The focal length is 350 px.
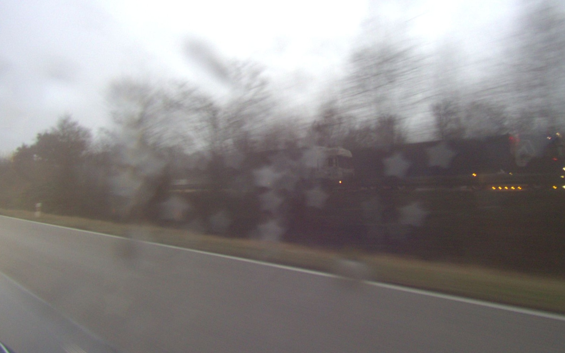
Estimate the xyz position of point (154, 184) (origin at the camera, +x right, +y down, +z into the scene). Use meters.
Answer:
(-6.76, 0.43, 18.83)

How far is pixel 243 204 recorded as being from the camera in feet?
45.5

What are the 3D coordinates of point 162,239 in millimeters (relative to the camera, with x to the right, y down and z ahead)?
(-3818, 1940, 11274)

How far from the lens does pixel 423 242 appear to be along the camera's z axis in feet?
29.7

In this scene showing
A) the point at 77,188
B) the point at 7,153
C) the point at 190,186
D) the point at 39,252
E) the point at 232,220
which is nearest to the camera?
the point at 39,252

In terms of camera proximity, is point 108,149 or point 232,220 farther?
point 108,149

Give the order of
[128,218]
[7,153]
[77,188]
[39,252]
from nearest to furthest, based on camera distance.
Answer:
[39,252]
[128,218]
[77,188]
[7,153]

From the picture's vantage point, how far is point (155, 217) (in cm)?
1779

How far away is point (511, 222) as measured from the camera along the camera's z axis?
25.4ft

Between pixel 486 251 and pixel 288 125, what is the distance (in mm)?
7165

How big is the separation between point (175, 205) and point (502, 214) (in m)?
13.7

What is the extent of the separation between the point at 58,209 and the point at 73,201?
2280 millimetres

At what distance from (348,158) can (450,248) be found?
4145mm

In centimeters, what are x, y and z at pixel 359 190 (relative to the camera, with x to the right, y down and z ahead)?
(238, 43, 1079)

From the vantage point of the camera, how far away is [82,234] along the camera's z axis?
1322 cm

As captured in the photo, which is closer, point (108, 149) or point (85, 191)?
point (85, 191)

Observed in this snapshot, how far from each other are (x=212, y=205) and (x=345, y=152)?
6.35 metres

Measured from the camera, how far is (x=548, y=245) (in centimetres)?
732

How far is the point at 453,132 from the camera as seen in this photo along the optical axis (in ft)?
39.8

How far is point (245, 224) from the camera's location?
13635 millimetres

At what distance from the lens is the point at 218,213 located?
49.2 feet

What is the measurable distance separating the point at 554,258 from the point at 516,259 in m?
0.72

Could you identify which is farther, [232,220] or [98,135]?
[98,135]
